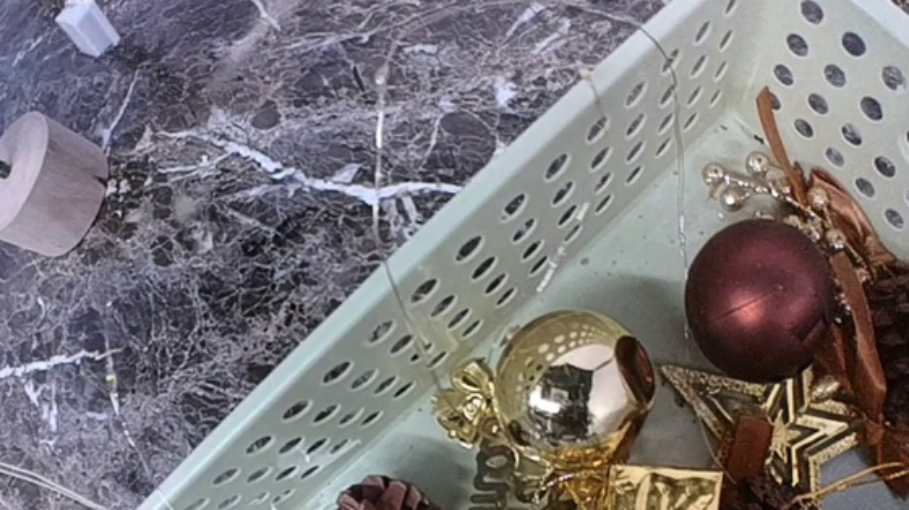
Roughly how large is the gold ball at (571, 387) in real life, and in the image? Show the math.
Real size ≈ 4.5 cm
Edges: (528, 454), (615, 323)
Size in the image = sqrt((615 - 528)^2 + (454 - 323)^2) = 157 px
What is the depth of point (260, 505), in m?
0.183
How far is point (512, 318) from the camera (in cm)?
19.0
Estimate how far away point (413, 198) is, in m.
0.216
